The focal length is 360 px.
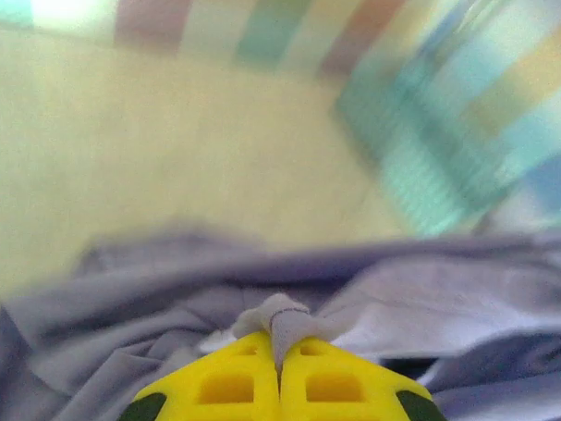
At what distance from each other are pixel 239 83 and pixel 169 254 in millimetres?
303

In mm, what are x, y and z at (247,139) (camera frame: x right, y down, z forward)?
(-44, -94, 484)

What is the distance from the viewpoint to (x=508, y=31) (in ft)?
2.150

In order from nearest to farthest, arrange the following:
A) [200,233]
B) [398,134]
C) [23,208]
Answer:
1. [23,208]
2. [200,233]
3. [398,134]

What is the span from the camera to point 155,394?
2.47 inches

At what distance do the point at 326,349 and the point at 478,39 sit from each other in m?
0.804

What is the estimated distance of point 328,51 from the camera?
0.640 meters

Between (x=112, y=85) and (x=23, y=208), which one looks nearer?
(x=23, y=208)

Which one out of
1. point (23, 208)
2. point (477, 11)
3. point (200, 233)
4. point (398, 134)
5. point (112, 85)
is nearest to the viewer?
point (23, 208)

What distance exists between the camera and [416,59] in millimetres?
760

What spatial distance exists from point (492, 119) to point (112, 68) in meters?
0.657

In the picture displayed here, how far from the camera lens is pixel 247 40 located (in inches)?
21.76

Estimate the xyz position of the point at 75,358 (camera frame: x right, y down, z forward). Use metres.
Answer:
(-0.143, 0.103, 0.247)

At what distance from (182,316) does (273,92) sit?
39.4 centimetres

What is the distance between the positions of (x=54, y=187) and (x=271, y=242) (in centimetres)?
22.3

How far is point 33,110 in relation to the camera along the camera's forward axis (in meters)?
0.358

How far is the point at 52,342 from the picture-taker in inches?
10.17

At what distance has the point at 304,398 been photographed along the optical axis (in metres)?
0.062

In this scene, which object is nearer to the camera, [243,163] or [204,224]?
[204,224]

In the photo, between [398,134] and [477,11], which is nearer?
[398,134]

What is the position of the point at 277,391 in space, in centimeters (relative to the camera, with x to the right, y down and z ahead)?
(0.0, 3.3, 6.4)

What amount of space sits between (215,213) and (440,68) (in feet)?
2.033

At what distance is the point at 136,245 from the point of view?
33.7cm
